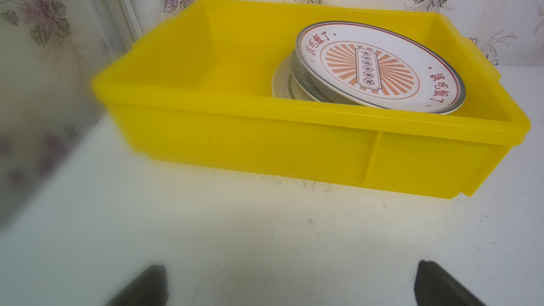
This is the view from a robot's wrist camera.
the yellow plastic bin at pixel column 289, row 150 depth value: 236 millimeters
